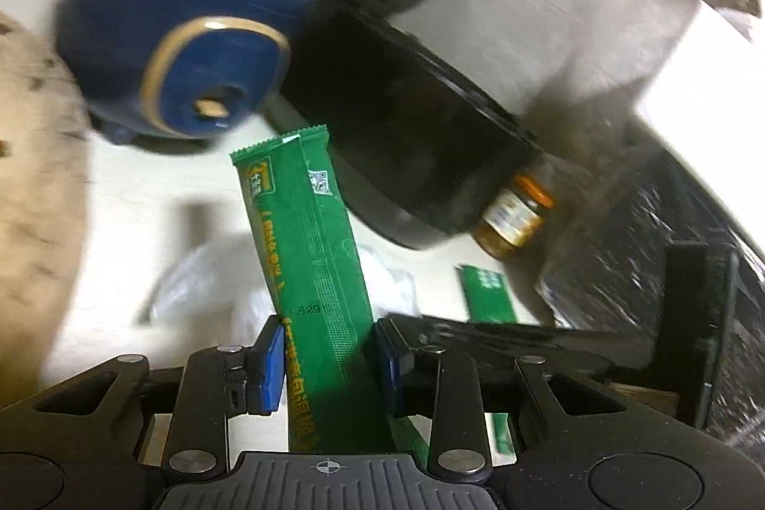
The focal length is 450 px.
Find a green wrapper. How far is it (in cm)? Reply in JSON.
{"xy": [310, 255], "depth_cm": 13.8}
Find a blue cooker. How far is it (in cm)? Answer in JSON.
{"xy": [185, 17], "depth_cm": 26.8}
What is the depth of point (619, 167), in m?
0.468
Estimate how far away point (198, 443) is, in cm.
6.5
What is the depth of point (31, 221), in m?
0.176
